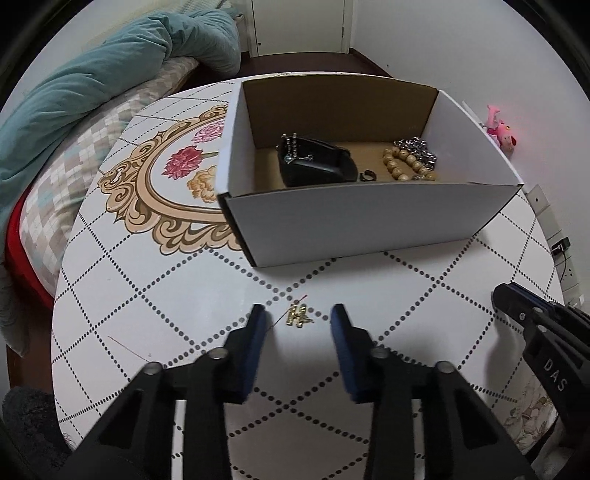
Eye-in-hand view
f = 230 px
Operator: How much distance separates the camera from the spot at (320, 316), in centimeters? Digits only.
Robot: 13
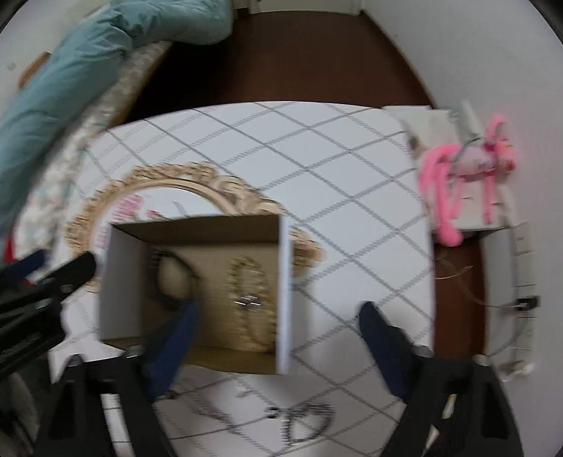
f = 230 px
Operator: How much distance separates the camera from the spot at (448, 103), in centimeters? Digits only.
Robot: 66
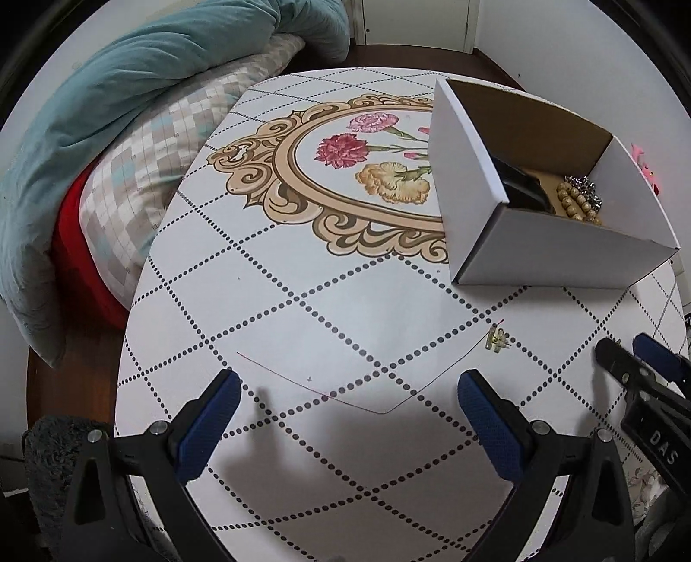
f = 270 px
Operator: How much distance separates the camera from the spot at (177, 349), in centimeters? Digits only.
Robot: 14
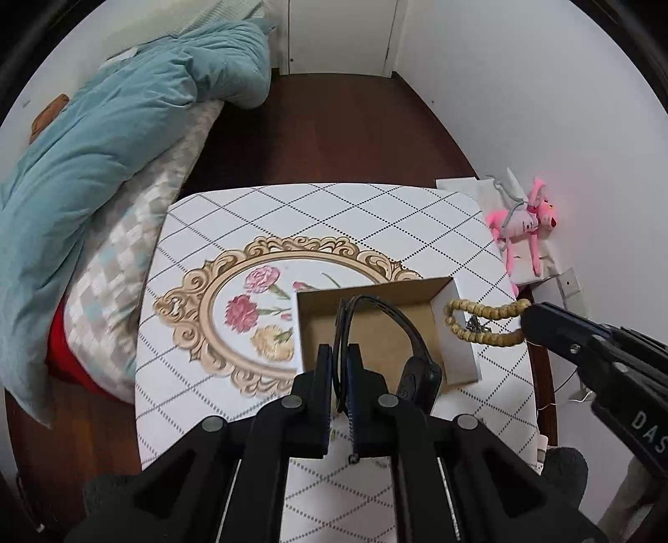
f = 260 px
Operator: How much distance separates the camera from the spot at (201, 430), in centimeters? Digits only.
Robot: 6
